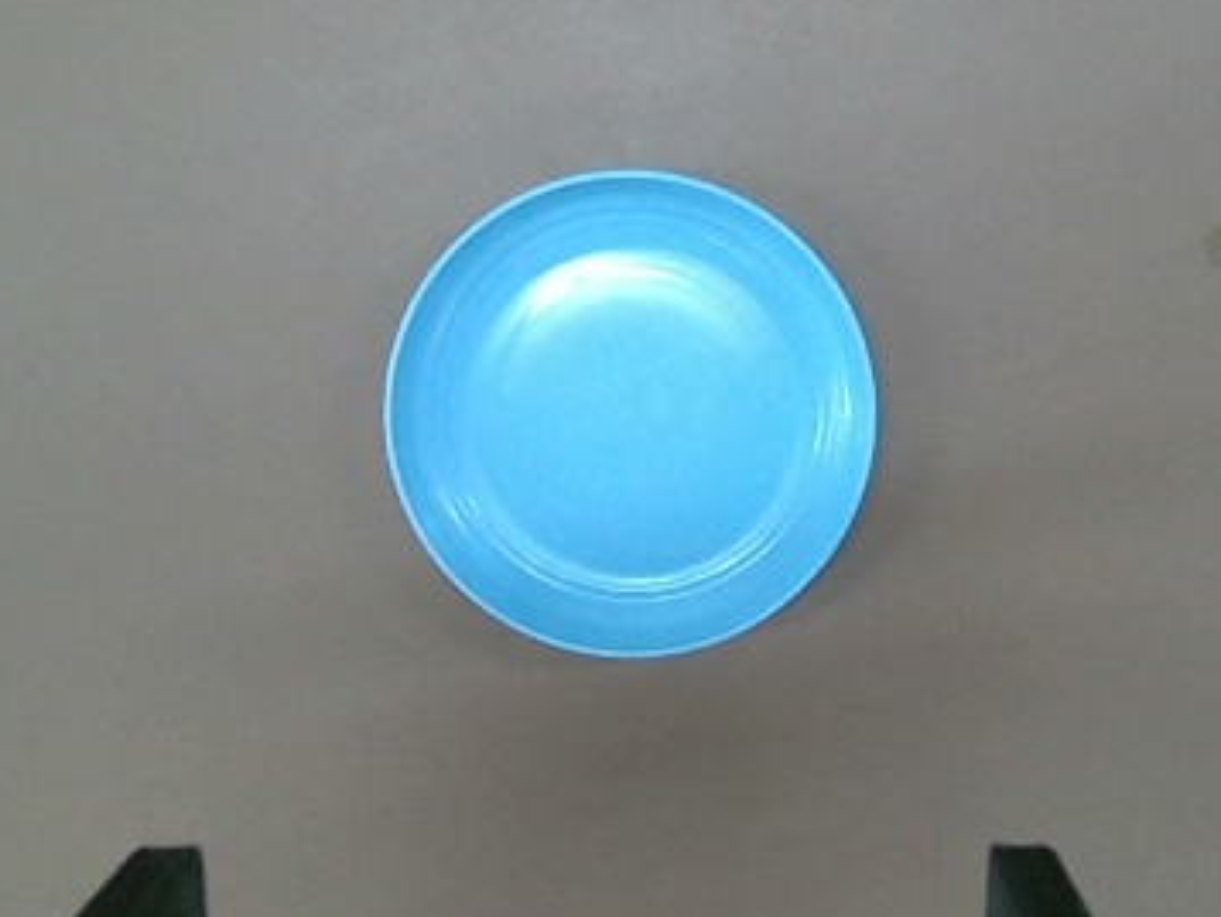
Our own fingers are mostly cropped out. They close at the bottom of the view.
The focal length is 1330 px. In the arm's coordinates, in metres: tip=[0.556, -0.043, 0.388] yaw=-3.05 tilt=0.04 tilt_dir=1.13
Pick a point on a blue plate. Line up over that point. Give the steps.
Blue plate: at (631, 402)
Where the gripper would land: (678, 411)
Error right in the picture ≈ -0.020 m
Error up in the picture ≈ 0.004 m
Picture right, in the arm's axes = (cos(yaw), sin(yaw)) = (cos(-3.05), sin(-3.05)) = (-0.996, -0.091)
Picture up, in the arm's axes = (-sin(yaw), cos(yaw)) = (0.091, -0.996)
Move = error right * picture right + error up * picture up = -0.020 * (-0.996, -0.091) + 0.004 * (0.091, -0.996) = (0.020, -0.002) m
Goal = tip + move = (0.556, -0.043) + (0.020, -0.002) = (0.576, -0.045) m
Distance to move = sqrt(0.020^2 + (-0.002)^2) = 0.02010 m
Already lined up (within 0.02 m)? 0.02010 >= 0.02, so no
